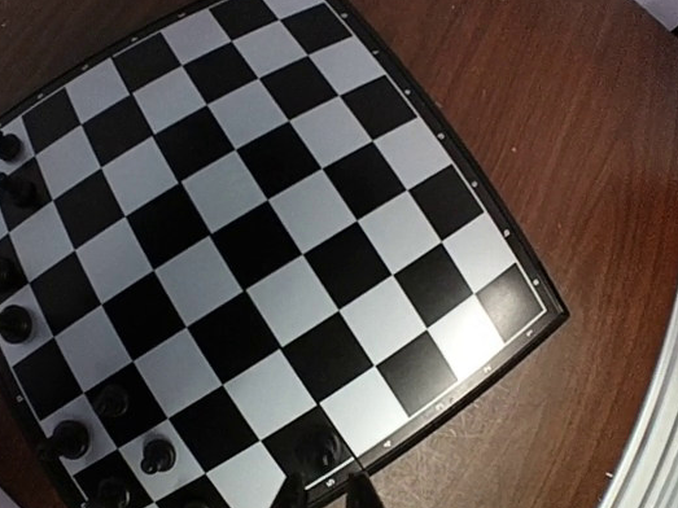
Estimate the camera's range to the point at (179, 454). around 18.0 cm
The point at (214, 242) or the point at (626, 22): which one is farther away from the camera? the point at (626, 22)
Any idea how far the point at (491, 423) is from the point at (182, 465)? around 16.5 cm
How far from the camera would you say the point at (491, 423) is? around 22.1 cm
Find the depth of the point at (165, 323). around 19.1 cm
